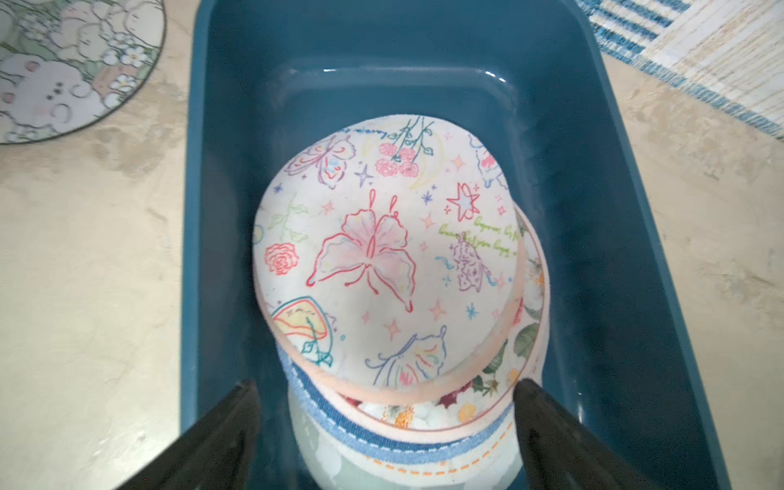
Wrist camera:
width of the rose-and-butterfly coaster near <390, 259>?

The true width of the rose-and-butterfly coaster near <390, 259> is 170 mm.

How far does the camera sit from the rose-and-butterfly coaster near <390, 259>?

The camera sees the rose-and-butterfly coaster near <390, 259> at a depth of 171 mm.

